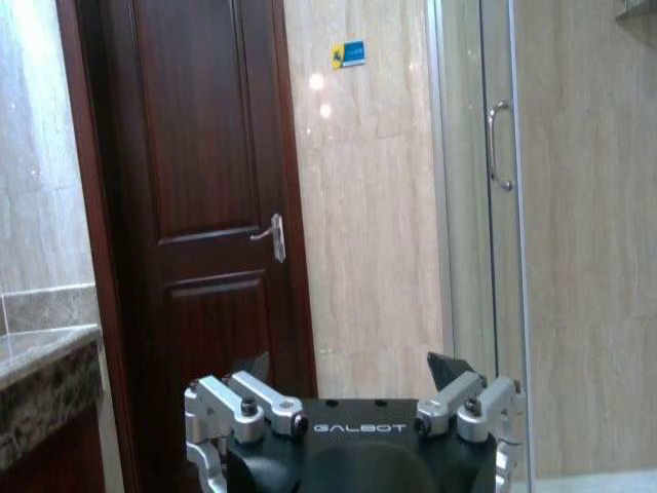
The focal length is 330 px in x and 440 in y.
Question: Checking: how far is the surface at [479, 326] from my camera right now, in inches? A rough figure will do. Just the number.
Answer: 50

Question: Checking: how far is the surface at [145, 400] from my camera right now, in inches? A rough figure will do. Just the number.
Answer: 58

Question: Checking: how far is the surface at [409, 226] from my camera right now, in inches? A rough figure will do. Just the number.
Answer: 52

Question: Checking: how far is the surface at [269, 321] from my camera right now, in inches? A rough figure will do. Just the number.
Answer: 57

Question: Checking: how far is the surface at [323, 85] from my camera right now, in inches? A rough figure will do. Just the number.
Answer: 51

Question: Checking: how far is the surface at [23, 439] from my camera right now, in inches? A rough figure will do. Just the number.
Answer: 40

